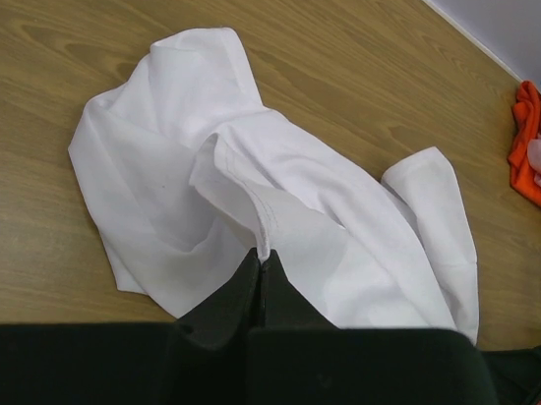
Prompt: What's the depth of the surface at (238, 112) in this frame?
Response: The camera is 310 millimetres from the surface at (238, 112).

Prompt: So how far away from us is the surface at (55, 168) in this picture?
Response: Around 261 millimetres.

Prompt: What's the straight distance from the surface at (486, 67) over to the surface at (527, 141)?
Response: Just about 137 millimetres.

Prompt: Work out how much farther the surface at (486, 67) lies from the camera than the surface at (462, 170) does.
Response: About 96 millimetres further away.

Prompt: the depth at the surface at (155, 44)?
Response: The surface at (155, 44) sits about 282 millimetres away.

